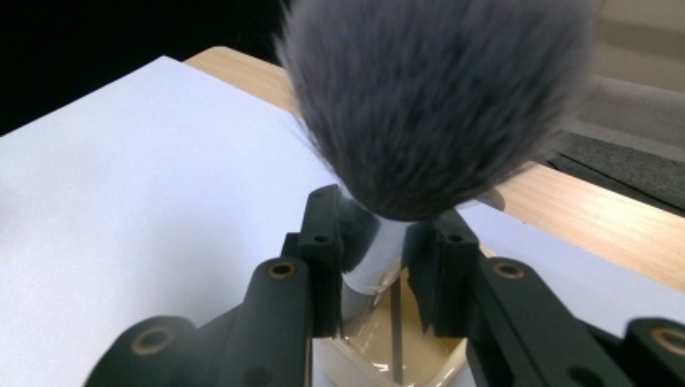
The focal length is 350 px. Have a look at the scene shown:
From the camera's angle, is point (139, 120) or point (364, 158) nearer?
point (364, 158)

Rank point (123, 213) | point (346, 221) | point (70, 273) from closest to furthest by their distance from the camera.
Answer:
point (346, 221) < point (70, 273) < point (123, 213)

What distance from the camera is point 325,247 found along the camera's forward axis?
3.06 inches

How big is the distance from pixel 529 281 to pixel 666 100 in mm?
1457

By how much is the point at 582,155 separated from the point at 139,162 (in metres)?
1.432

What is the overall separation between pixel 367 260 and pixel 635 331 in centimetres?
5.3

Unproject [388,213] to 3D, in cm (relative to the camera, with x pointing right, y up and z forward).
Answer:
(1.0, -0.4, 7.2)

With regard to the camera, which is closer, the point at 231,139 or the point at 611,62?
the point at 231,139

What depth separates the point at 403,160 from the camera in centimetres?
6.2

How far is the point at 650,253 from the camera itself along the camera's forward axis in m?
0.296

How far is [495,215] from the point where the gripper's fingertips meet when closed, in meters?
0.240

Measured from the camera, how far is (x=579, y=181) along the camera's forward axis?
35.9 centimetres

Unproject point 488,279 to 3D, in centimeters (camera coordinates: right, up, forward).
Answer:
(2.9, -1.7, 6.9)

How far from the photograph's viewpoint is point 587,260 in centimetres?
27.8

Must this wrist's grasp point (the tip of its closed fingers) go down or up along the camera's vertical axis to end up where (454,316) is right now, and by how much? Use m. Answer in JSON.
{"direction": "down", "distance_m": 0.022}

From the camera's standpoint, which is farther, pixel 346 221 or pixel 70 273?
pixel 70 273

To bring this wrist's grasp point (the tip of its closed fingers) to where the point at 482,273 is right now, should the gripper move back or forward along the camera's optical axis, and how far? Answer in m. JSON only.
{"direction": "back", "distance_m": 0.041}

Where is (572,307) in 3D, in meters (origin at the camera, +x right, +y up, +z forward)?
(0.169, -0.084, 0.255)

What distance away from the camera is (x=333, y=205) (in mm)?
98

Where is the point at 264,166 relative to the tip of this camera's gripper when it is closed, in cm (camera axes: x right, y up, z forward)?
(-9.3, 3.4, 26.7)

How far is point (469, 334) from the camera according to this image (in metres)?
0.077

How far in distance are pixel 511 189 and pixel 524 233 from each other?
6.9 centimetres

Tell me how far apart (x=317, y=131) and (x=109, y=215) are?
367 mm

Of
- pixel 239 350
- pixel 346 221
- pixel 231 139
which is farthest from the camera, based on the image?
pixel 231 139

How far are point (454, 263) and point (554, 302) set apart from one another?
0.066ft

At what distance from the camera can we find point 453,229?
0.267 feet

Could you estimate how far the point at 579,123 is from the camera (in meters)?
1.330
